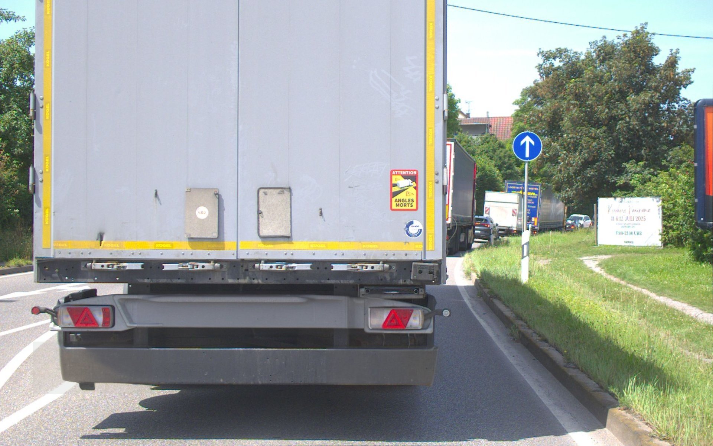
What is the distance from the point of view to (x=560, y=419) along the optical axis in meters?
8.96

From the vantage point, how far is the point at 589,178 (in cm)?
5164

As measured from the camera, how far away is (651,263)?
36.6m

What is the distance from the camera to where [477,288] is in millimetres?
23875

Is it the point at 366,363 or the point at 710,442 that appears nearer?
the point at 710,442

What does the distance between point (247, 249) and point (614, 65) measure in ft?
154

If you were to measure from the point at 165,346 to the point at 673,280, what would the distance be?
2271cm

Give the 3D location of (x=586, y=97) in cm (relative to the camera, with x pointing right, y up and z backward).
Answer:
(939, 484, -5132)

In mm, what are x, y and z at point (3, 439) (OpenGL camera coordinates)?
(-2227, -1394, -8079)

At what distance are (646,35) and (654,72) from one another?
7.58 feet

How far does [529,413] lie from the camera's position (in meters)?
9.28

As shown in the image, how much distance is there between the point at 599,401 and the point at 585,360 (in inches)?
63.7

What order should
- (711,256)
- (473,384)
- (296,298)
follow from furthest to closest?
1. (711,256)
2. (296,298)
3. (473,384)

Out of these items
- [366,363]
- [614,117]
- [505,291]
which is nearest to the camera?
[366,363]

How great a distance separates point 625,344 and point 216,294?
4.05 meters

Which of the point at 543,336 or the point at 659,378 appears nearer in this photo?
the point at 659,378

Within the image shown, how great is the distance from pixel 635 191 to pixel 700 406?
43.6 metres

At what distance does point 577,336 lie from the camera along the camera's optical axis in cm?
1304

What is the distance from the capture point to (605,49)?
52.8 meters

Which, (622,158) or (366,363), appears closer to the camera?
(366,363)

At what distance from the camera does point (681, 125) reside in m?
50.3

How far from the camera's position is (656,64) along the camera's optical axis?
1995 inches

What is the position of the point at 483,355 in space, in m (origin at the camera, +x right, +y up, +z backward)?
(1.31, -1.37, -12.84)
